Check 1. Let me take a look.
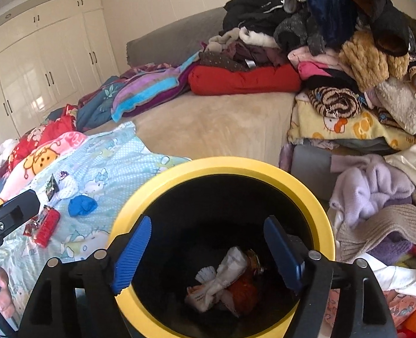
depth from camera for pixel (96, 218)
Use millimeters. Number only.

278

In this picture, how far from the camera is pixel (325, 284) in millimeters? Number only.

48

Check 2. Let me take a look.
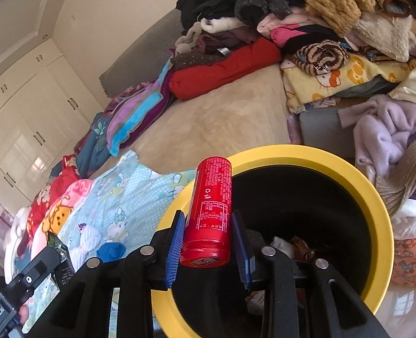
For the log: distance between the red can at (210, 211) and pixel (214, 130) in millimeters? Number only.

341

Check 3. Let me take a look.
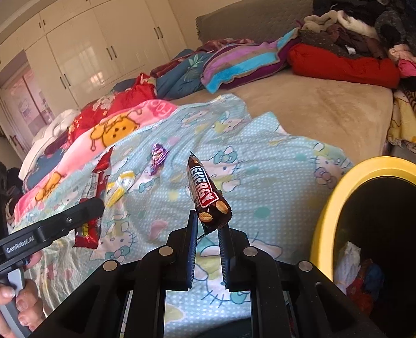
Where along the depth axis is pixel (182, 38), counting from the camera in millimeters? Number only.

2435

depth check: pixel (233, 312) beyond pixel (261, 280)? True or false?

True.

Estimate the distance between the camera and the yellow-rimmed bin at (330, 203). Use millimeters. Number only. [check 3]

148

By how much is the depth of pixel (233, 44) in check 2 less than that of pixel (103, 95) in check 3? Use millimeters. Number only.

1517

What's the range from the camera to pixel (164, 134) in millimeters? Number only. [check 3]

484

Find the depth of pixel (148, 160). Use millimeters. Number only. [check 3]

418

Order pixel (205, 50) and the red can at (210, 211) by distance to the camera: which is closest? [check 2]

red can at (210, 211)

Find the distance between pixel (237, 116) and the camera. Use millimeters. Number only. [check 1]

522

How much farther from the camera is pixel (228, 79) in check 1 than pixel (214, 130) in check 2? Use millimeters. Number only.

253

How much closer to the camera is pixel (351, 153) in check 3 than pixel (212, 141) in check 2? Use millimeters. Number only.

147

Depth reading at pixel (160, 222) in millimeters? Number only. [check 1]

260

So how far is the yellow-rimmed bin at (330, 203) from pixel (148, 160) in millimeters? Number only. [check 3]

382

